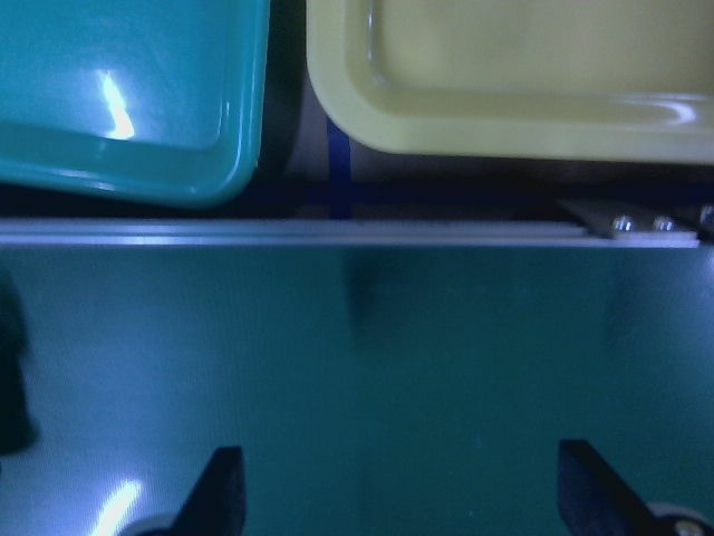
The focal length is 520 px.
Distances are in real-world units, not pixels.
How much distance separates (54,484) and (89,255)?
0.344ft

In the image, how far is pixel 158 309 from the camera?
0.186 m

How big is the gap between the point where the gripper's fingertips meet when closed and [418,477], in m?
0.059

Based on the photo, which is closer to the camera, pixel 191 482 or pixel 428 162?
pixel 191 482

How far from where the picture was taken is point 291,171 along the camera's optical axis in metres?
0.238

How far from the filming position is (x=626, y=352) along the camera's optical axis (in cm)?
19.1

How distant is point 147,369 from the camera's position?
0.638 feet

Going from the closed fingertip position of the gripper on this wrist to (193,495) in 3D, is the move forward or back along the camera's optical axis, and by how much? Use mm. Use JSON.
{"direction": "back", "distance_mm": 41}

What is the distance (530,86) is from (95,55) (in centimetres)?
18.5

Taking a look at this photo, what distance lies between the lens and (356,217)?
0.245 metres

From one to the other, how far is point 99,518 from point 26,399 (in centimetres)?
6.1

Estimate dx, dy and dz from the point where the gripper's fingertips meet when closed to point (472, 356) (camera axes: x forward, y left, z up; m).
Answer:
(0.032, -0.030, 0.025)

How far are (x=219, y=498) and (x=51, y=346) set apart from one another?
11.1cm

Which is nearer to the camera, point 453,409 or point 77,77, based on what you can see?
point 453,409

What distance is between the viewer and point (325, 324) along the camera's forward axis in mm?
188

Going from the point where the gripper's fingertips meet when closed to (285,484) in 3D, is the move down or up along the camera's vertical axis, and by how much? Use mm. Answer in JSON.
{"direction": "down", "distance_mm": 31}

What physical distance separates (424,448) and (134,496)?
0.122 metres

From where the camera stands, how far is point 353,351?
7.54 inches

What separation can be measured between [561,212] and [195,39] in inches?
6.61

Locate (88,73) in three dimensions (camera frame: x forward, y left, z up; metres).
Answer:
(0.221, 0.115, 0.083)

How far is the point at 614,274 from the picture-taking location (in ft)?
0.593

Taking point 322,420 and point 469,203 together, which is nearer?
point 322,420

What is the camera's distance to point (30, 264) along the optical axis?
0.593ft

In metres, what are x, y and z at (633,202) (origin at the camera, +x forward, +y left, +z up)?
(0.242, -0.128, 0.031)

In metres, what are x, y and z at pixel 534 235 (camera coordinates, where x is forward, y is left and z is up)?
(0.184, -0.062, 0.012)
